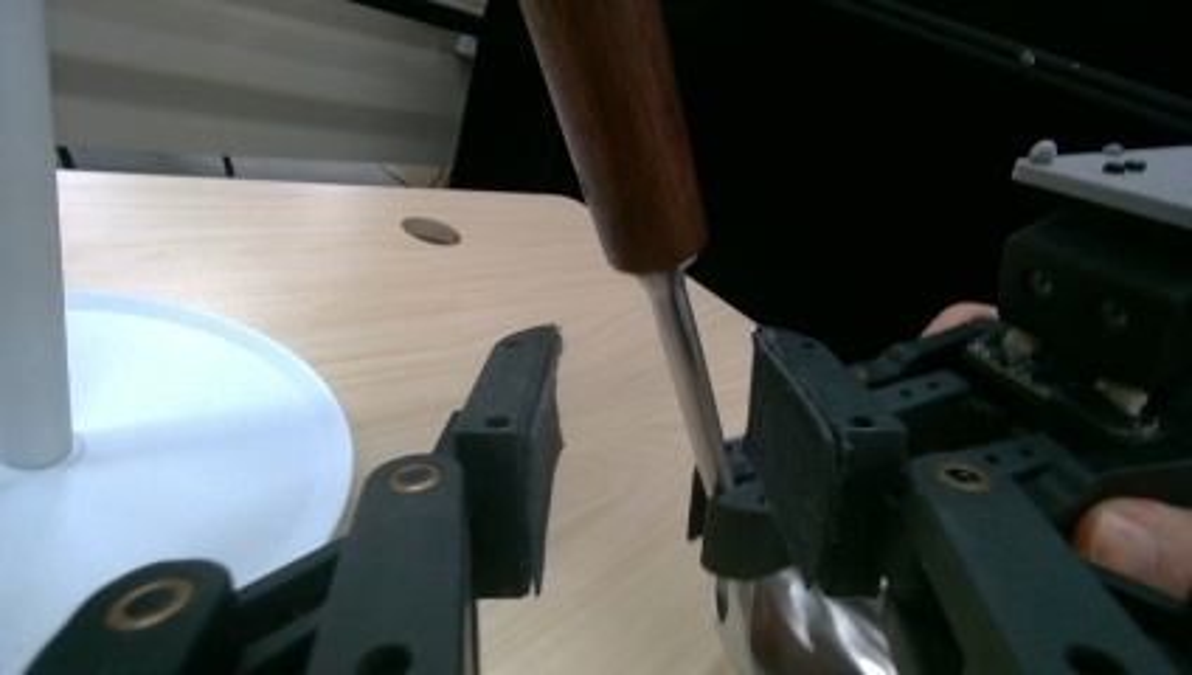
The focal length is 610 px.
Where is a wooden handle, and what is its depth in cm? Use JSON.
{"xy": [603, 49], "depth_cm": 8.0}
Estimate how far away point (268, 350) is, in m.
0.30
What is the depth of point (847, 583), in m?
0.08
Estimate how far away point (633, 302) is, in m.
0.54
